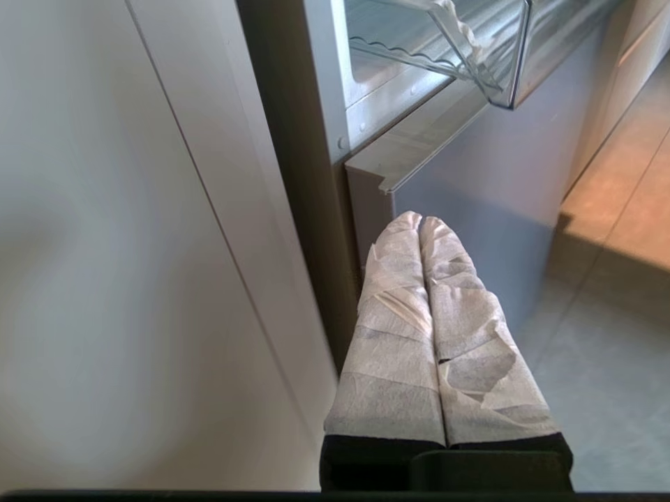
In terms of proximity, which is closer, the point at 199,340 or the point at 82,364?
the point at 82,364

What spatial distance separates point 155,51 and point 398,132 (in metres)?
0.214

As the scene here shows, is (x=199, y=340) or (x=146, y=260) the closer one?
(x=146, y=260)

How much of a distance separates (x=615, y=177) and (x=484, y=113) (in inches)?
52.66

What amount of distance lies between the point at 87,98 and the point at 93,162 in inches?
1.26

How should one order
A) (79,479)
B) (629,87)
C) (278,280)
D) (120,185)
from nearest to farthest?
(120,185), (79,479), (278,280), (629,87)

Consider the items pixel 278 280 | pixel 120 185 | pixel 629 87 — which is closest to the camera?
pixel 120 185

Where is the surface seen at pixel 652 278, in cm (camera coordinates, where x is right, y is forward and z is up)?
(87.5, 117.5, -7.6)

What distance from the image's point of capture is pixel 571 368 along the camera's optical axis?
103.6 cm

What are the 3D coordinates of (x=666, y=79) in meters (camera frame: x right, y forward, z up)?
(1.459, 1.875, 0.759)

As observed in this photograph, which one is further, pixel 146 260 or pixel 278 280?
pixel 278 280

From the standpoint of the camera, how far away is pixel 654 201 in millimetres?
1374

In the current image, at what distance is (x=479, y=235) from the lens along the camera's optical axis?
0.552m

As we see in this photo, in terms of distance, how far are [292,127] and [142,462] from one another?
28.3 cm

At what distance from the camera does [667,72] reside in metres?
1.902

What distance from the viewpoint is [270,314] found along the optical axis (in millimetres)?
417

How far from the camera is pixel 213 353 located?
0.376 m

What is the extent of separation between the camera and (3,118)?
0.689ft

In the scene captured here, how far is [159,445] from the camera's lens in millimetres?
369

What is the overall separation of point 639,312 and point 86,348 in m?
1.254

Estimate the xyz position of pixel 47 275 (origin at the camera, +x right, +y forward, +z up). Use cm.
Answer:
(-14.9, 25.0, -1.3)

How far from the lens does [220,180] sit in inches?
12.33

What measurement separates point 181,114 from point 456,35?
0.200m
